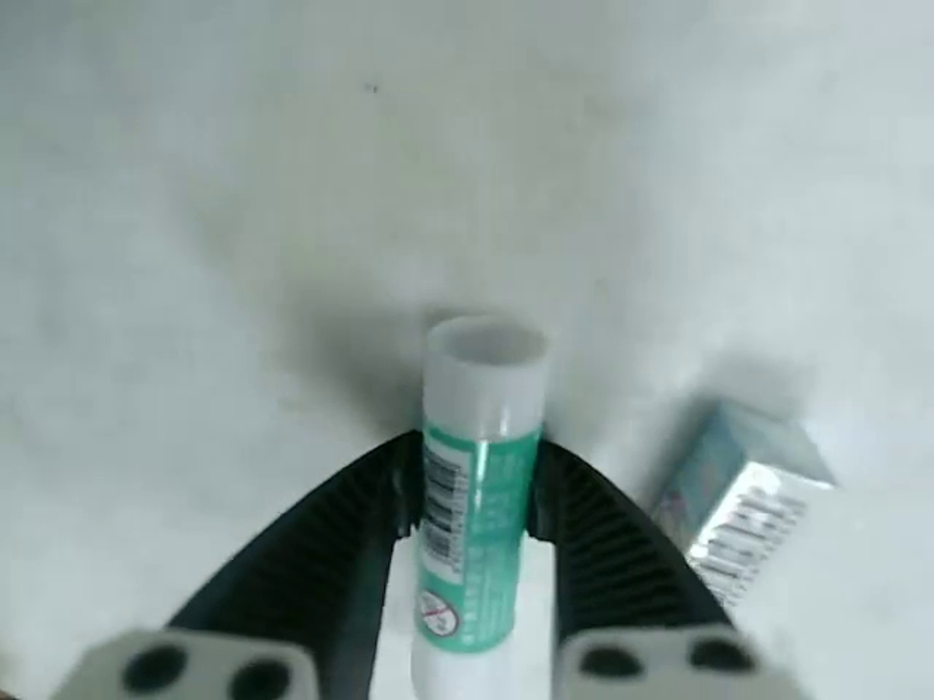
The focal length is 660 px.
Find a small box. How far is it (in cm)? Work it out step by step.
Pixel: (745, 496)
Edges: (685, 455), (785, 537)
Size in the image = √((785 - 685)² + (537 - 455)²) = 129 px
Actual size ≈ 2.1 cm
Depth = focal length · actual size / size in the image = 660 · 2.1 / 129 = 10.7 cm
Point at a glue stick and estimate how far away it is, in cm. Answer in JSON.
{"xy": [476, 422], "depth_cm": 10.0}
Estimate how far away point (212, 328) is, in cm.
11.9
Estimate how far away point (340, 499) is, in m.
0.104
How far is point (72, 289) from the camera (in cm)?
11.9
